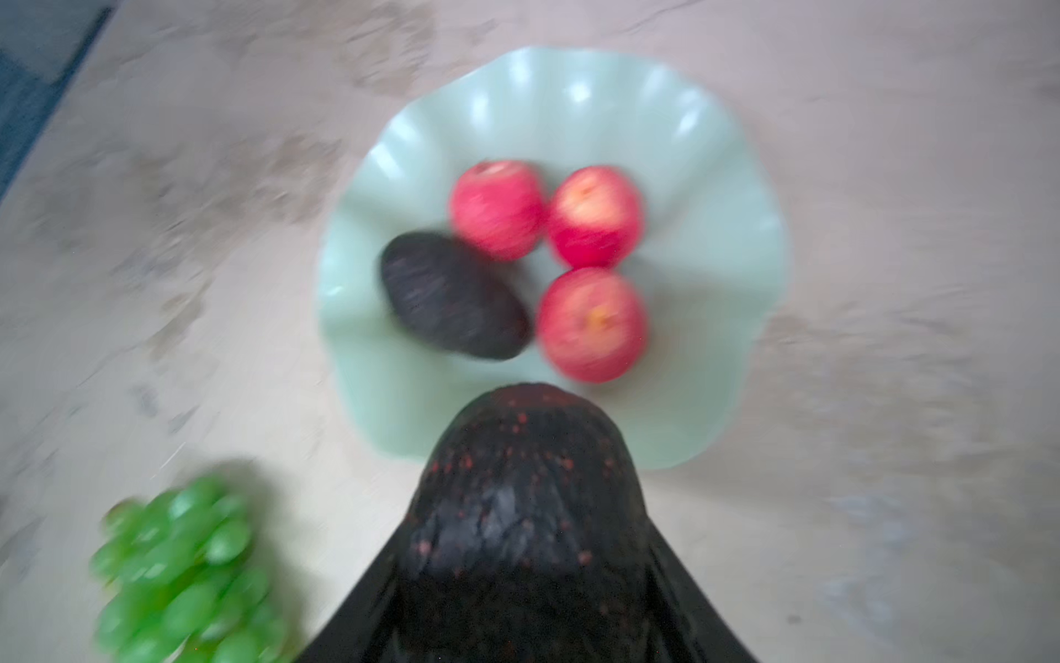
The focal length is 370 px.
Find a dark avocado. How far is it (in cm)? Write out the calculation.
Pixel: (454, 305)
Endpoints: (392, 240), (509, 358)
Size in pixels = √((509 − 392)² + (358 − 240)²) = 166 px
Physical size ≈ 8.5 cm
Depth = focal length × physical size ÷ size in pixels = 370 × 8.5 ÷ 166 = 18.9 cm
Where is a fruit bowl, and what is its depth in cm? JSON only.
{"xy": [561, 109], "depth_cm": 22.1}
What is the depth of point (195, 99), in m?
0.38
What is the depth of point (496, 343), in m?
0.20
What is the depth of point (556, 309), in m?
0.18
